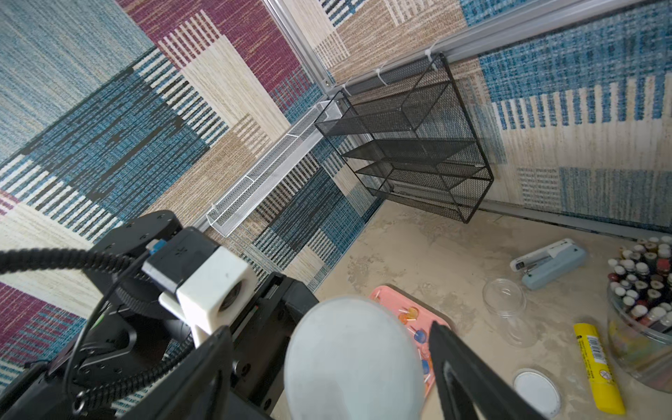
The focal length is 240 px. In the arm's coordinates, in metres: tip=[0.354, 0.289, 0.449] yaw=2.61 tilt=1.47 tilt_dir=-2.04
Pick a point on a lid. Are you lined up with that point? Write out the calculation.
Lid: at (535, 388)
Going straight down, the gripper lands at: (333, 342)
Error right in the image ≈ 0.075 m
Error up in the image ≈ 0.105 m (measured parallel to the ground, though from here the point appears below the landing spot)
Image right, in the arm's axes = (cos(yaw), sin(yaw)) = (cos(2.61), sin(2.61)) = (-0.862, 0.507)
Image up, in the arm's axes = (-sin(yaw), cos(yaw)) = (-0.507, -0.862)
Move = error right · image right + error up · image up = 0.075 · (-0.862, 0.507) + 0.105 · (-0.507, -0.862) = (-0.118, -0.052) m
New position = tip + move = (0.354, 0.289) + (-0.118, -0.052) = (0.236, 0.237) m
Distance to move = √((-0.118)² + (-0.052)²) = 0.129 m
Lined up (within 0.02 m)? 0.129 ≥ 0.02, so no
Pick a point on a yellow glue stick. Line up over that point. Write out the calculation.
Yellow glue stick: at (603, 384)
Going straight down, the gripper lands at: (333, 342)
Error right in the image ≈ 0.147 m
Error up in the image ≈ 0.088 m (measured parallel to the ground, though from here the point appears below the landing spot)
Image right, in the arm's axes = (cos(yaw), sin(yaw)) = (cos(2.61), sin(2.61)) = (-0.862, 0.507)
Image up, in the arm's axes = (-sin(yaw), cos(yaw)) = (-0.507, -0.862)
Move = error right · image right + error up · image up = 0.147 · (-0.862, 0.507) + 0.088 · (-0.507, -0.862) = (-0.171, -0.001) m
New position = tip + move = (0.354, 0.289) + (-0.171, -0.001) = (0.183, 0.288) m
Distance to move = √((-0.171)² + (-0.001)²) = 0.171 m
Lined up to begin with (within 0.02 m)? 0.171 ≥ 0.02, so no
